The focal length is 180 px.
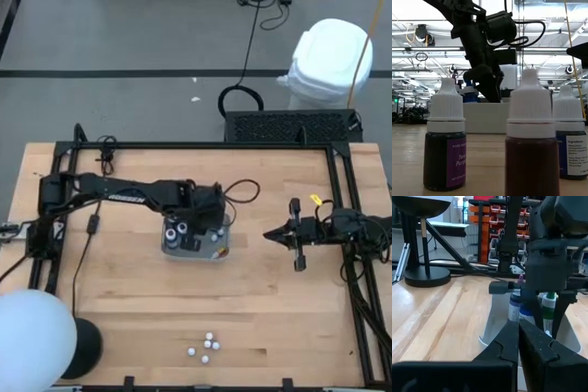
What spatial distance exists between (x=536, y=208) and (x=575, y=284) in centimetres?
12.5

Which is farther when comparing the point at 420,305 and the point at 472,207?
the point at 472,207

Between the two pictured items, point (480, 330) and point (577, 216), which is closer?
point (577, 216)

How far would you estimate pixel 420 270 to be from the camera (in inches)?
25.55

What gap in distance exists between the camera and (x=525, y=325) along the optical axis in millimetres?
93

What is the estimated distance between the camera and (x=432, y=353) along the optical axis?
1.033ft

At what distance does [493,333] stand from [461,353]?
0.081m

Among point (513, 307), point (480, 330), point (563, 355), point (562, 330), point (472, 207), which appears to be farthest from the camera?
point (472, 207)

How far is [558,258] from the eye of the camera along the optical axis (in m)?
0.222

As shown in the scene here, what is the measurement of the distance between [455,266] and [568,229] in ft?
1.922

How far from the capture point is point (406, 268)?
678 mm

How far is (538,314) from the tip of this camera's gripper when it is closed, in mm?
176

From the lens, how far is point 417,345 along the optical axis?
0.334 meters

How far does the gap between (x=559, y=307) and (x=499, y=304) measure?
0.162 m

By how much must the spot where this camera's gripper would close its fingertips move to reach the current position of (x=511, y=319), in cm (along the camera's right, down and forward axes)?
(2.9, 3.6, 26.6)

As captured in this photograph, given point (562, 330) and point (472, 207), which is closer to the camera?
point (562, 330)

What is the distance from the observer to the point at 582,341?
0.358 m

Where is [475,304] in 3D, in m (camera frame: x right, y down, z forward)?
(-0.039, 0.029, 0.489)

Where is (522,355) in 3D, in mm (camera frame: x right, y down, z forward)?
(17, 32, 91)

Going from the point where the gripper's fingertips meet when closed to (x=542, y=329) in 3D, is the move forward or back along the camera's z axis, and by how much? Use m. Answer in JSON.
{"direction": "forward", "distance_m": 0.176}

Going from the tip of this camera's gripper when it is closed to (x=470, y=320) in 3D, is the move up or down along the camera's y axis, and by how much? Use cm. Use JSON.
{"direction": "down", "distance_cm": 4.3}

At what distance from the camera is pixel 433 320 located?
412 mm

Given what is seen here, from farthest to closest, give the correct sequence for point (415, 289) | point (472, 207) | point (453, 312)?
point (472, 207) > point (415, 289) > point (453, 312)

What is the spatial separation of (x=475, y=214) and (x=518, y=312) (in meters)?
2.400

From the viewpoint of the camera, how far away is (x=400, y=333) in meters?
0.365

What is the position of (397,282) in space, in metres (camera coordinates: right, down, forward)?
(-0.306, -0.037, 0.604)

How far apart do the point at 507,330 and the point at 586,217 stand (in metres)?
0.157
